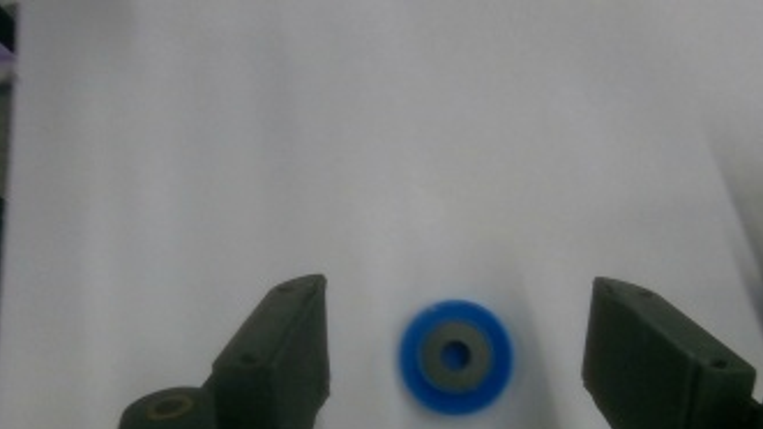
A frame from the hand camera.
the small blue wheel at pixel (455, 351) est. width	2.8 centimeters
